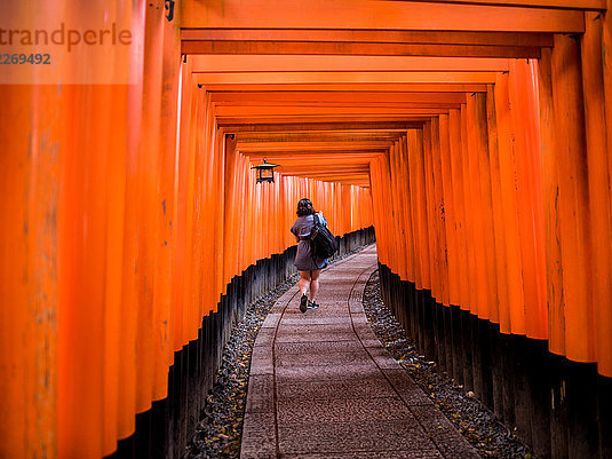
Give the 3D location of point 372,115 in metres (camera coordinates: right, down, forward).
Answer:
(0.73, -1.26, 5.04)

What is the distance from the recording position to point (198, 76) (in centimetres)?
362

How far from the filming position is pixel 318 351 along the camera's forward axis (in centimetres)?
574

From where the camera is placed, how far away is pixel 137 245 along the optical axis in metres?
1.96

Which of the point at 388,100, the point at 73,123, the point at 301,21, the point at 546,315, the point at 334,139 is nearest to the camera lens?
the point at 73,123

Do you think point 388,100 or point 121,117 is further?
point 388,100

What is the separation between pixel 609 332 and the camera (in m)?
2.38

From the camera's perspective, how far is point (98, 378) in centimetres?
154

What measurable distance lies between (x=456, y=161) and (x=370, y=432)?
2601mm

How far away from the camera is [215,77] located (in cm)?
372

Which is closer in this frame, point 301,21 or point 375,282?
point 301,21

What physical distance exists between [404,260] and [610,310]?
4.51 m

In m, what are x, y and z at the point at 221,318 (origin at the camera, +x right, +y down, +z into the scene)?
(-1.04, 1.09, 5.64)

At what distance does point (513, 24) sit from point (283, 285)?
985 cm

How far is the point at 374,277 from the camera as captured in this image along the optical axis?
12.9 m

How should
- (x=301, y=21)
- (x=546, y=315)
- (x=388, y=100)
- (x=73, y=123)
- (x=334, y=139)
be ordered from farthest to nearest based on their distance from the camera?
(x=334, y=139) > (x=388, y=100) > (x=546, y=315) > (x=301, y=21) > (x=73, y=123)

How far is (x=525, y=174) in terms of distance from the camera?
3228mm

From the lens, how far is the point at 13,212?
51.3 inches

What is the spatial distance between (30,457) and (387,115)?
447 centimetres

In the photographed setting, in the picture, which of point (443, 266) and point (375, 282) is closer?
point (443, 266)

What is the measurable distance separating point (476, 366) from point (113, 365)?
3.46 m

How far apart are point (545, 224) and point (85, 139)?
2679 millimetres

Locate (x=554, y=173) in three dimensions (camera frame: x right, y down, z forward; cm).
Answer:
(152, -34, 279)
